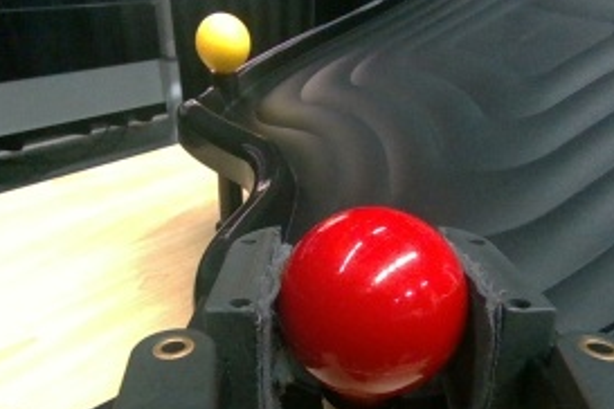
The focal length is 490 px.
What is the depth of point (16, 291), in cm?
30.0
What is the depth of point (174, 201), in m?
0.404
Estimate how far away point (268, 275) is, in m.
0.090
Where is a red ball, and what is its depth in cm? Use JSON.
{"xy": [374, 293], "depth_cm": 7.9}
